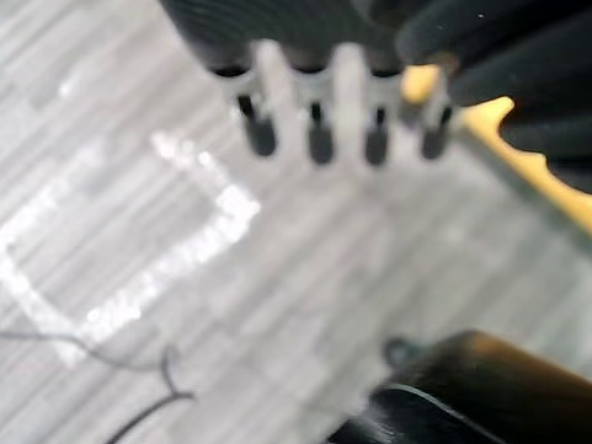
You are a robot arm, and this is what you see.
Input: How far into the scene is the surface at (63, 191), counting from the camera? (in millimetres) No need to be exact. Reply in plain English.
Output: It's 798 mm away.
Input: camera to the surface at (43, 407) distance pls
(in millimetres) No need to be exact. Reply in plain English.
Output: Maybe 691 mm.
Input: what is distance between the surface at (63, 191) and the surface at (384, 204)
(in millimetres) No need to be exact. Reply in plain English.
Output: approx 638 mm
Input: dist the surface at (188, 381) to the surface at (529, 362)? (in millimetres) No need to be exact. Reply in plain English.
Output: I'd say 621 mm.
